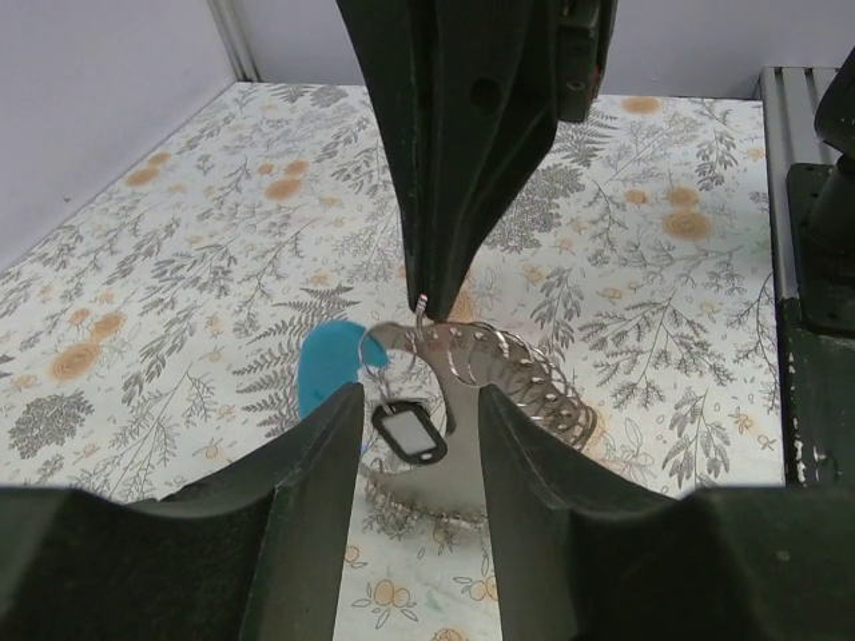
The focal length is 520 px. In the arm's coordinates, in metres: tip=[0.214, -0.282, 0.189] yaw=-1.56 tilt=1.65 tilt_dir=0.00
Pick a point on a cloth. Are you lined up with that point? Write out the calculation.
Cloth: at (155, 319)
Going straight down, the gripper lands at: (465, 592)
Offset right in the image ≈ -0.258 m
Offset up in the image ≈ 0.230 m
Image right, in the arm's axes = (cos(yaw), sin(yaw)) = (cos(-1.56), sin(-1.56)) = (0.011, -1.000)
Image up, in the arm's axes = (-sin(yaw), cos(yaw)) = (1.000, 0.011)
Move = offset right × image right + offset up × image up = -0.258 × (0.011, -1.000) + 0.230 × (1.000, 0.011) = (0.227, 0.261) m
Goal = tip + move = (0.214, -0.282) + (0.227, 0.261) = (0.441, -0.021) m
Distance to move = √(0.227² + 0.261²) = 0.346 m
Lined up (within 0.02 m)? 0.346 ≥ 0.02, so no
